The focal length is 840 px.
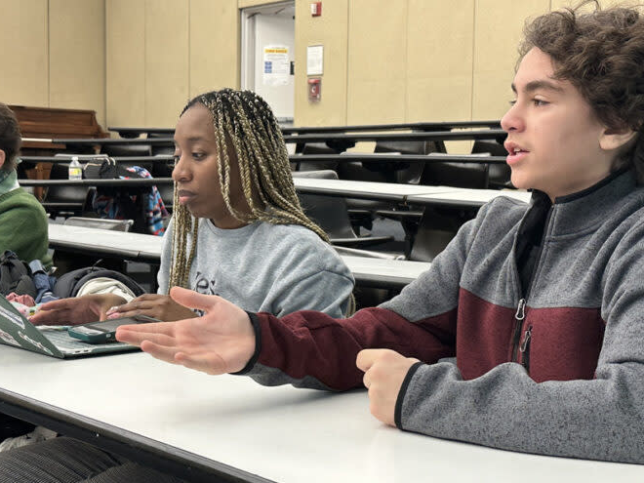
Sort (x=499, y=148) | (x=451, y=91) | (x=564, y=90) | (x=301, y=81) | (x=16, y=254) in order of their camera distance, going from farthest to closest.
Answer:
(x=301, y=81) > (x=451, y=91) > (x=499, y=148) > (x=16, y=254) > (x=564, y=90)

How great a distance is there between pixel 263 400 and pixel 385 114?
7722mm

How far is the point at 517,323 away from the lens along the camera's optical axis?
1097 millimetres

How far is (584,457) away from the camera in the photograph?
2.85ft

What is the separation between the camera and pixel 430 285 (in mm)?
1254

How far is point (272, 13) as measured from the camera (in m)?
10.2

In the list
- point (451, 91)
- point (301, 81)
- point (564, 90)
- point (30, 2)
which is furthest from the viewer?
point (30, 2)

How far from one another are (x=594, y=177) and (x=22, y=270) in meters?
1.60

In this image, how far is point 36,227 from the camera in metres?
2.47

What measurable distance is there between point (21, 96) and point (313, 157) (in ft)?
26.3

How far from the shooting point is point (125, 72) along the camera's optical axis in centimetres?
1173

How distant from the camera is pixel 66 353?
1.29 m

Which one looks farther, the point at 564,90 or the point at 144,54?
the point at 144,54

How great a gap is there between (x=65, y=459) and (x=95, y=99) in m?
11.3

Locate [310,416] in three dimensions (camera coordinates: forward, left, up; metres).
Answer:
(1.02, 0.01, -0.21)

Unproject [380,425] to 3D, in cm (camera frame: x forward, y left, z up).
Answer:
(99, -7, -22)

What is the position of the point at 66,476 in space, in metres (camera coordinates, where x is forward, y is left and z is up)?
(1.30, 0.40, -0.37)

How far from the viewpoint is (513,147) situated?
1072 mm

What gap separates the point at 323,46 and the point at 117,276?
7.68 metres

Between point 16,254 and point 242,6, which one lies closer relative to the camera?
point 16,254

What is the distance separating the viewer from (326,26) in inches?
360

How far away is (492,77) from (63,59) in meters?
6.58

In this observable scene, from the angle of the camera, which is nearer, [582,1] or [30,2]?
[582,1]
